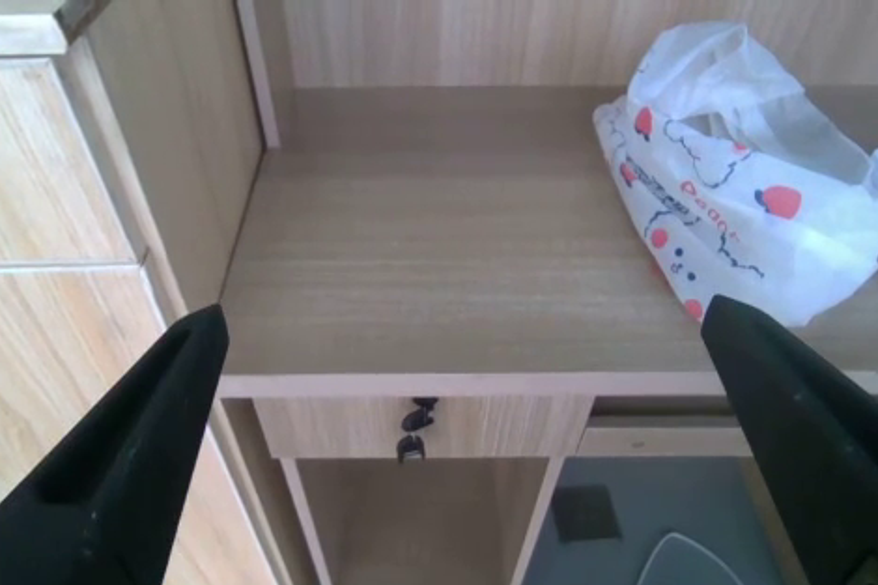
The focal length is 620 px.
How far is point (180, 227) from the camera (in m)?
0.411
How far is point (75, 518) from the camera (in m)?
0.077
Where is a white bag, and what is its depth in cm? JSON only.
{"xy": [764, 223], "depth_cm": 41.6}
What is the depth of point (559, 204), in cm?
57.2
